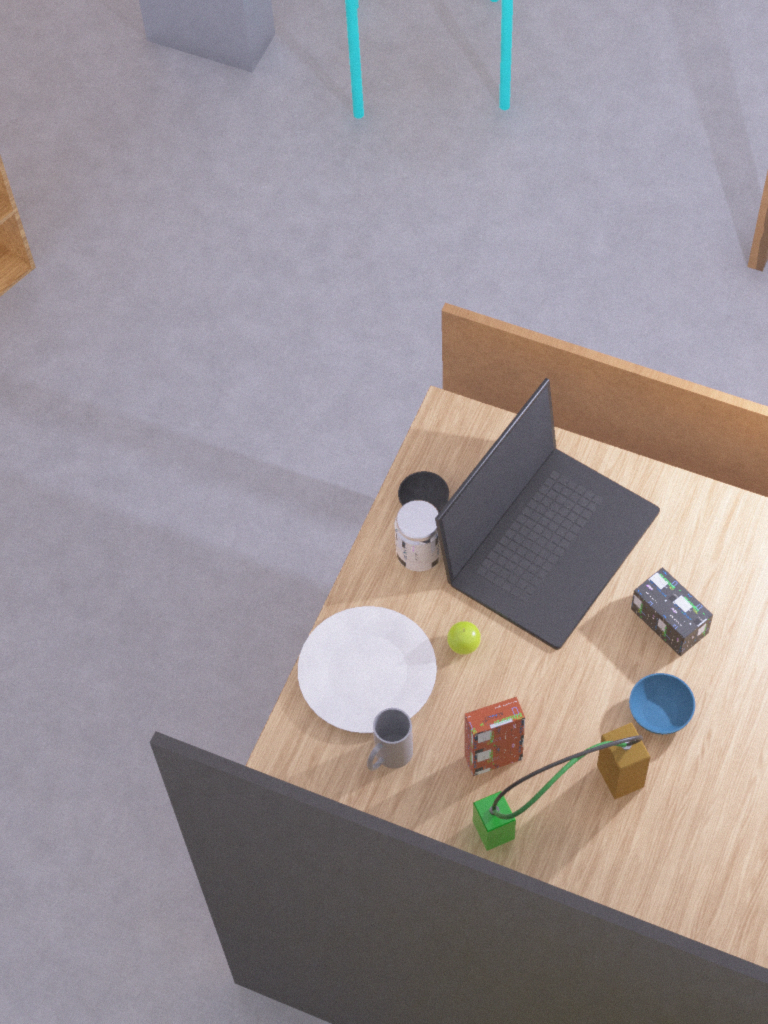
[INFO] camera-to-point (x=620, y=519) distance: 3.65 meters
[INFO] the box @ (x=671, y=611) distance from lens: 3.48 meters
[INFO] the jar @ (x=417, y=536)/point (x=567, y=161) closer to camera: the jar @ (x=417, y=536)
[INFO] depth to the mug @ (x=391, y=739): 3.46 meters
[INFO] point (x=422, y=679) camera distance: 3.50 meters
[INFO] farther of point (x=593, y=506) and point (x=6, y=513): point (x=6, y=513)
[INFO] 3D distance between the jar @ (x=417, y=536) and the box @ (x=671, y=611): 0.47 meters
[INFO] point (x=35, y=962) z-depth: 4.03 meters
